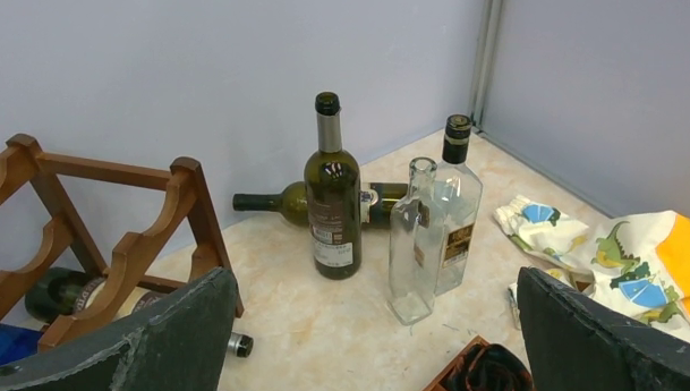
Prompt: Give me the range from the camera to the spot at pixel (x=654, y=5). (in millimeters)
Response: 697 mm

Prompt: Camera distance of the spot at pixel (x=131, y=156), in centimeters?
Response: 70.1 cm

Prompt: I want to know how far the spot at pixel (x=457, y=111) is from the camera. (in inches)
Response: 41.9 in

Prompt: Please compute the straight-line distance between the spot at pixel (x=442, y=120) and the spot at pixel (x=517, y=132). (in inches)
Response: 6.3 in

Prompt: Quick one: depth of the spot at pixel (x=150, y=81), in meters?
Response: 0.660 m

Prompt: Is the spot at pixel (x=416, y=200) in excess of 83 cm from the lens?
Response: No

